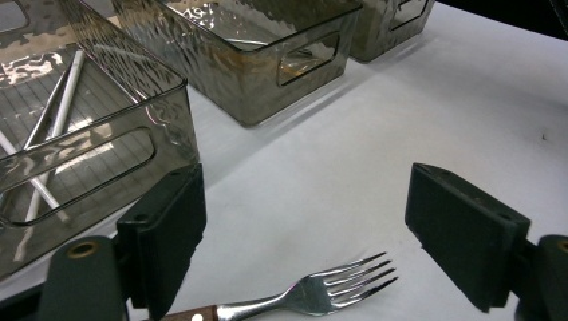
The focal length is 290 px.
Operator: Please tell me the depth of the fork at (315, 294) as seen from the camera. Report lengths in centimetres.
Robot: 17.4
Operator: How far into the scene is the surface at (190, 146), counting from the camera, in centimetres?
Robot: 21.9
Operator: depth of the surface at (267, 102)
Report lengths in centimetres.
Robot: 26.1
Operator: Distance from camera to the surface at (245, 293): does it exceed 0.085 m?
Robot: Yep.
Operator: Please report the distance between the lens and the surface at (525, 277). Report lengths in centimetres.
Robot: 6.2
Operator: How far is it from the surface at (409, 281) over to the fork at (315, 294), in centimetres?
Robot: 6.2
